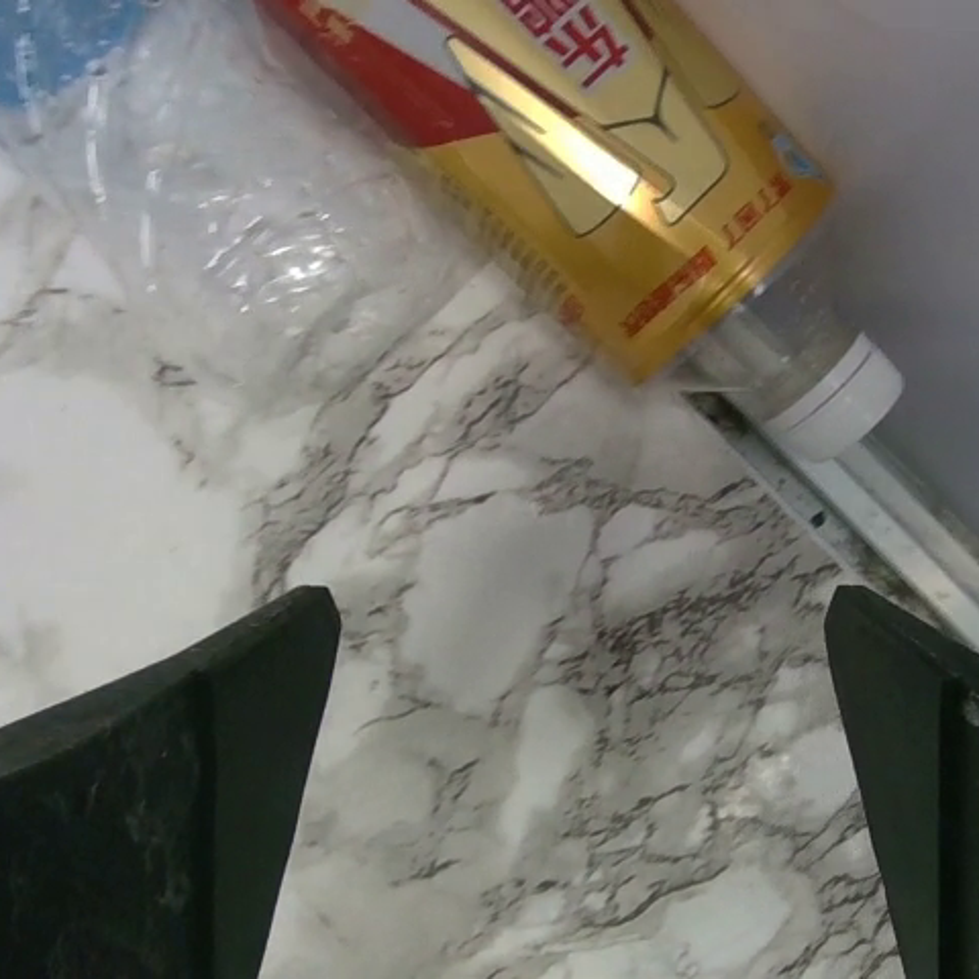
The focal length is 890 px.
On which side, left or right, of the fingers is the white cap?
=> Right
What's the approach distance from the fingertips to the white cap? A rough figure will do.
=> 6 cm
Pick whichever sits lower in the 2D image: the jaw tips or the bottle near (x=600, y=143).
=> The jaw tips
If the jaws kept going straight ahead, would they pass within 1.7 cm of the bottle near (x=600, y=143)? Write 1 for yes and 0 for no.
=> 0
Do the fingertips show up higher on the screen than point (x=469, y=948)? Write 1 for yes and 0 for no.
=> 1
